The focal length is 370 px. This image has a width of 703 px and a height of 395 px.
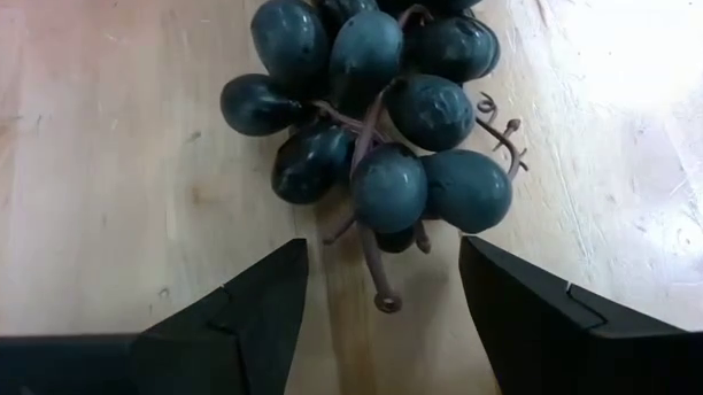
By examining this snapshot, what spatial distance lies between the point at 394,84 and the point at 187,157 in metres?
0.069

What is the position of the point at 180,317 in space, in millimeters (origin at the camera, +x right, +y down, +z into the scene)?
(-29, 20, 63)

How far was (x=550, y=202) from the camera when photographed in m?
0.123

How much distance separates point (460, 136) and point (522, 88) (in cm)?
6.1

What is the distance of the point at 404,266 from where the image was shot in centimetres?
11.4

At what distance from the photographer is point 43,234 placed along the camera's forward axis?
10.8 cm

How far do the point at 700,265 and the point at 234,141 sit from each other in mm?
157

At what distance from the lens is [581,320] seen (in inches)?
2.43

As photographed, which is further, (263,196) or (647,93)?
(647,93)

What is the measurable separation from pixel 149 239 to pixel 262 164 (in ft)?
0.129

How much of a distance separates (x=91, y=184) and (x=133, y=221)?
1.8cm

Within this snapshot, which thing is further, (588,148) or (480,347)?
(588,148)

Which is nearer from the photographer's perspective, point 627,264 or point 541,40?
point 627,264

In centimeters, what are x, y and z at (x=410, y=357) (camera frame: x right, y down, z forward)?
(1.7, 4.6, 10.7)

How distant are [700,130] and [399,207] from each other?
0.438ft

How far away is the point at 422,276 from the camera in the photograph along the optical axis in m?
0.114

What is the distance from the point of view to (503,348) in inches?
3.30

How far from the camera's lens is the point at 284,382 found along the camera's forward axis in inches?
3.29

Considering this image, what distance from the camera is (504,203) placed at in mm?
86

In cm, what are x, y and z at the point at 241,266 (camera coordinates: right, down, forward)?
(-3.2, 2.0, 11.0)

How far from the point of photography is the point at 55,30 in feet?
0.418
